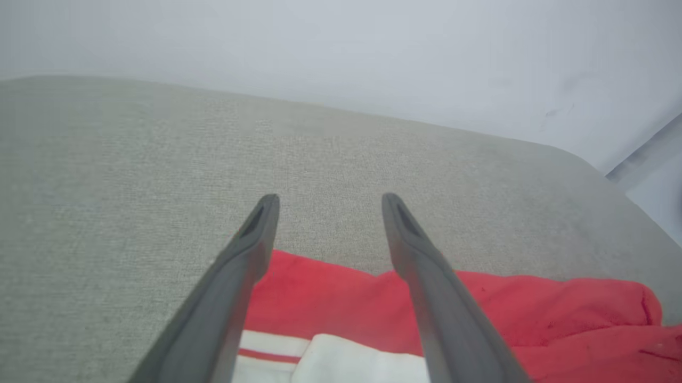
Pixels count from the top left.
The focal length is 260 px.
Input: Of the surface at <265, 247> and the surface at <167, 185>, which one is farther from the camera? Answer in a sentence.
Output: The surface at <167, 185> lies farther out.
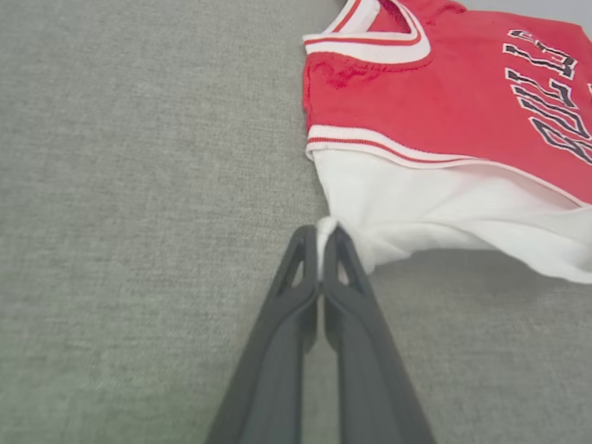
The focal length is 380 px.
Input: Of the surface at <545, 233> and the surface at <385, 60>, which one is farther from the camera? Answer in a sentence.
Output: The surface at <385, 60> lies farther out.
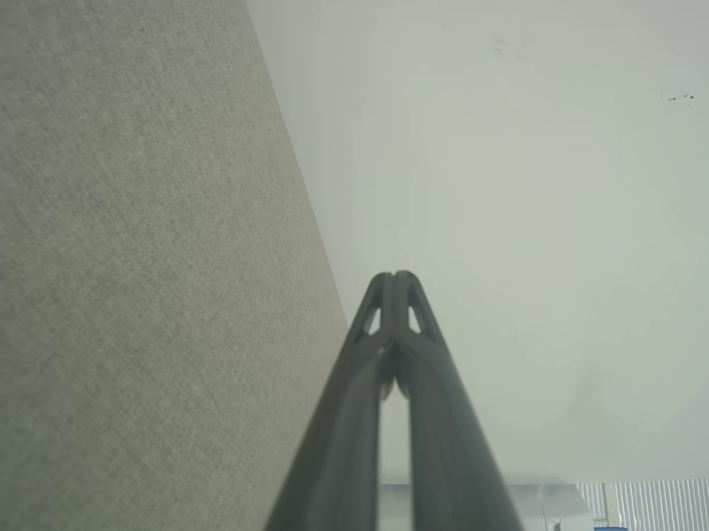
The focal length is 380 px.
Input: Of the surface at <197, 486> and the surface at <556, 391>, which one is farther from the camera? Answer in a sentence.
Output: The surface at <556, 391> lies farther out.
